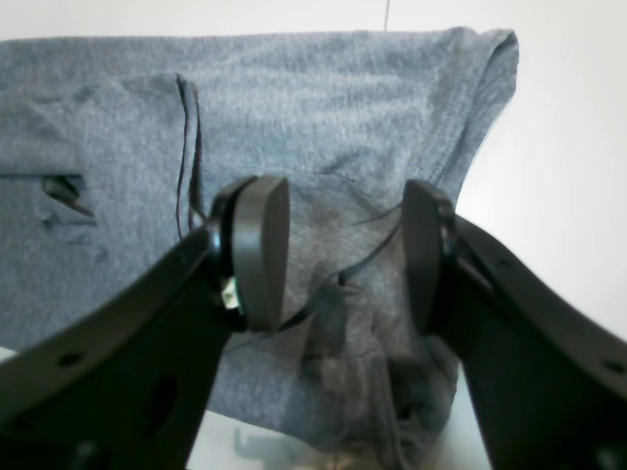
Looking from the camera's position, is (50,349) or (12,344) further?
(12,344)

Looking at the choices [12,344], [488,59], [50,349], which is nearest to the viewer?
[50,349]

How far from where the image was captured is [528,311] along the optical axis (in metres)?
0.062

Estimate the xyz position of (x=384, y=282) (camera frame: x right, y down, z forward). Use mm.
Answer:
(40, 27, 200)

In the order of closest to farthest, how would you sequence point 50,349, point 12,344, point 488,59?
point 50,349, point 488,59, point 12,344

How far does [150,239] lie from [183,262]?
0.143m

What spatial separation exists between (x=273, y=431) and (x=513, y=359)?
192 millimetres

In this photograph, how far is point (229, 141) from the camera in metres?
0.222

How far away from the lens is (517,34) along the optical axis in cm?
20.2

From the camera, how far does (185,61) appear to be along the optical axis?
0.250 metres

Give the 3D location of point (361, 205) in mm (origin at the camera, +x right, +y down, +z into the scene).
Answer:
(29, -18, 212)

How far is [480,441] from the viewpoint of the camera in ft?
0.627

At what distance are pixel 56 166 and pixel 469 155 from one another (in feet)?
0.863

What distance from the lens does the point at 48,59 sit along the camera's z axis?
10.79 inches

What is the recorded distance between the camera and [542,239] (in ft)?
0.626

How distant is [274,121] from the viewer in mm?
215

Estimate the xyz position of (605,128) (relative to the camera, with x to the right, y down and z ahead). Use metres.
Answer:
(0.163, -0.059, 0.187)

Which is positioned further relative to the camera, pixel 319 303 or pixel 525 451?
pixel 319 303

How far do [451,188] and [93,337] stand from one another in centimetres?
18.3

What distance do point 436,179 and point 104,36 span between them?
0.260 meters

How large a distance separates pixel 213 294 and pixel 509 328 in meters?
0.066

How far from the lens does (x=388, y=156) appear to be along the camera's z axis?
0.672ft
